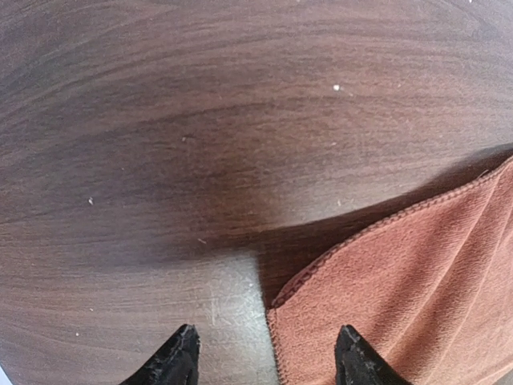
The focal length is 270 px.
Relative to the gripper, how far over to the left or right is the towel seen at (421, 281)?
9.1 cm to the right.
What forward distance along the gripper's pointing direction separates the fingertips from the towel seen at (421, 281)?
Approximately 4.2 cm.
